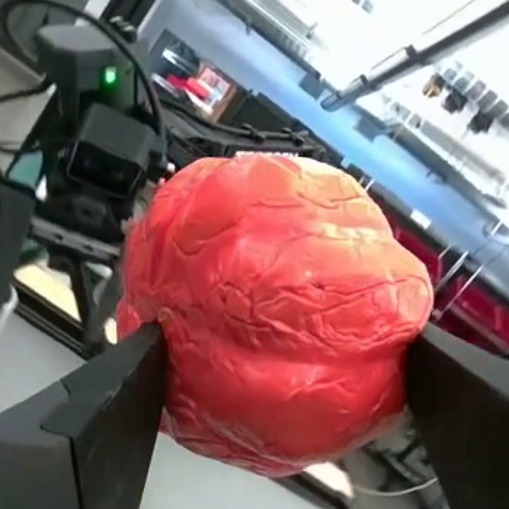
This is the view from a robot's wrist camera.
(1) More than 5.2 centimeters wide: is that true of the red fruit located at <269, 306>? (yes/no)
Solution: Yes
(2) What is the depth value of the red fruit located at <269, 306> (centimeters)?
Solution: The camera is 9.1 centimeters from the red fruit located at <269, 306>.
